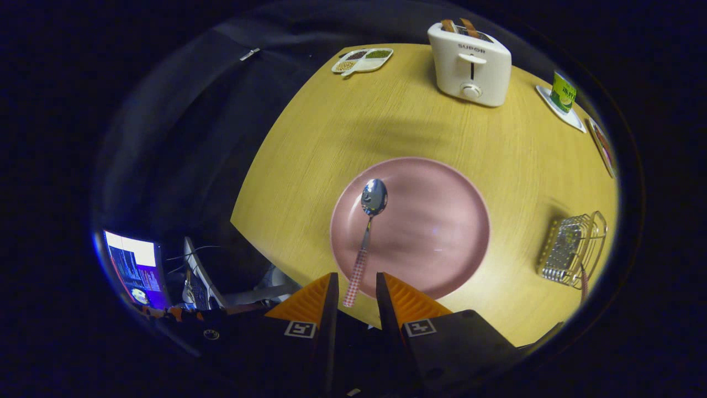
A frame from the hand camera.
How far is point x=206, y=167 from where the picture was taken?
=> 58.4 centimetres
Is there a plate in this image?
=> yes
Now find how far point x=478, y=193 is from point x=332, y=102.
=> 35.6 centimetres
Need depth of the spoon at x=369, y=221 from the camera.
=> 24.6 centimetres
